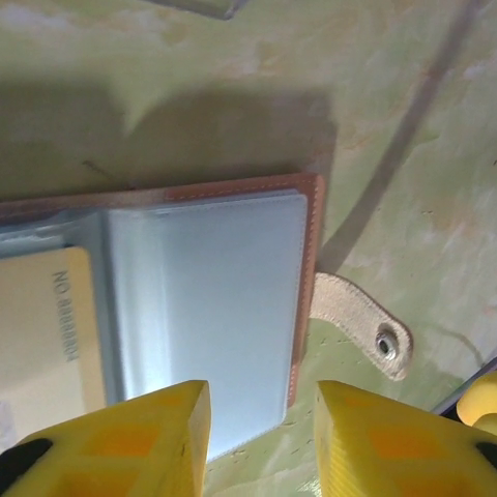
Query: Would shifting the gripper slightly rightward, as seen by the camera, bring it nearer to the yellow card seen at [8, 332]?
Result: No
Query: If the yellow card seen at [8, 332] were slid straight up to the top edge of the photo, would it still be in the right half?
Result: No
